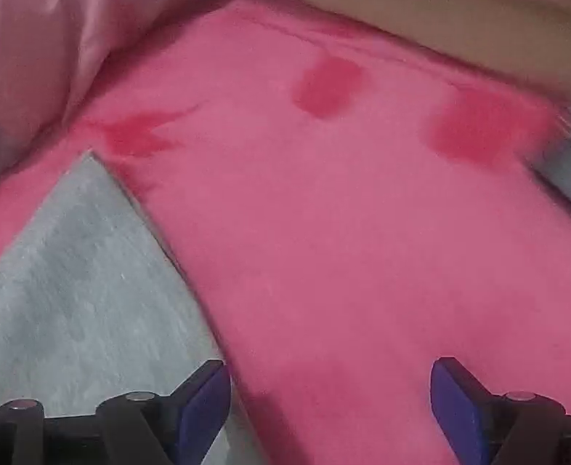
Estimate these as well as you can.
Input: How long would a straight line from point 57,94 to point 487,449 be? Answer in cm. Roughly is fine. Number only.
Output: 37
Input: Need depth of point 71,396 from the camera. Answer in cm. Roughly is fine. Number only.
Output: 20
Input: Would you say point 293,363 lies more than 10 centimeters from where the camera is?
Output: Yes.
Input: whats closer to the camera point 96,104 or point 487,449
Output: point 487,449
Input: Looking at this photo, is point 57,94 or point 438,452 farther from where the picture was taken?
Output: point 57,94
